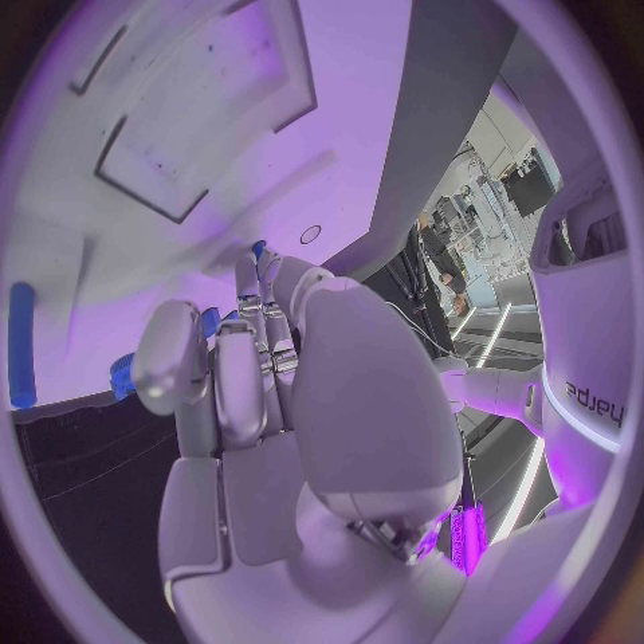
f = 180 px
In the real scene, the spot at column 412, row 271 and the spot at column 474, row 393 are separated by 42.9 cm, point to point.
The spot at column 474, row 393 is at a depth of 33.0 cm.
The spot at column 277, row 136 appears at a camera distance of 6.6 cm.
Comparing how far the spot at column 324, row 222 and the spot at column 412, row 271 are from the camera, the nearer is the spot at column 324, row 222.
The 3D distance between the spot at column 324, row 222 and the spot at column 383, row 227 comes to 15.8 cm.
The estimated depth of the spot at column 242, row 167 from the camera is 7.2 cm.
